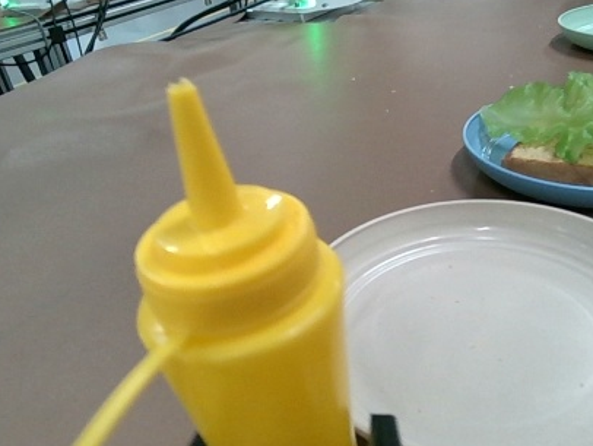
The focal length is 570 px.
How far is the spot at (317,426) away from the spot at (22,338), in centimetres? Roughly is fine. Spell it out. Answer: twenty-eight centimetres
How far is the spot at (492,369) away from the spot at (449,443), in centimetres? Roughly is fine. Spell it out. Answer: five centimetres
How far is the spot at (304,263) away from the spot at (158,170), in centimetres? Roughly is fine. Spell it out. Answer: forty-five centimetres
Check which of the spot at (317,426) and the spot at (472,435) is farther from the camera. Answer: the spot at (472,435)
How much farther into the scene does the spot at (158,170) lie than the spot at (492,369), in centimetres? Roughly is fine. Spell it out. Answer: twenty-seven centimetres
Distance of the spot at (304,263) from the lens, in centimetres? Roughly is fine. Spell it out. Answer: ten centimetres
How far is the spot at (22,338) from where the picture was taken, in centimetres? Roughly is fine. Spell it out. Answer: thirty-four centimetres
